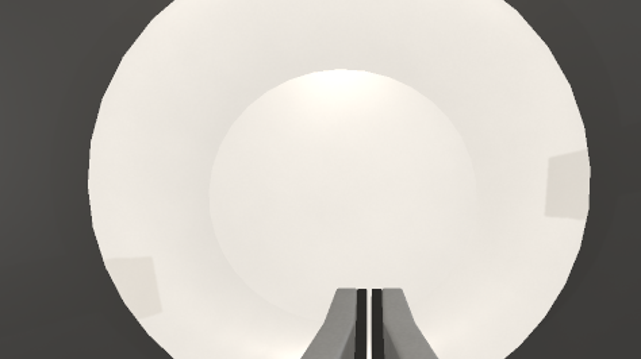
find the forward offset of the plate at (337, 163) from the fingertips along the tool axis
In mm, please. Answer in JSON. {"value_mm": 72}
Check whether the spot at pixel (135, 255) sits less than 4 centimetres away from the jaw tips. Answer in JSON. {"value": false}
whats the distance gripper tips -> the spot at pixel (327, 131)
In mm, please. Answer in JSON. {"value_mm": 81}
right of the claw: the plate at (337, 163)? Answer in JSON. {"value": false}
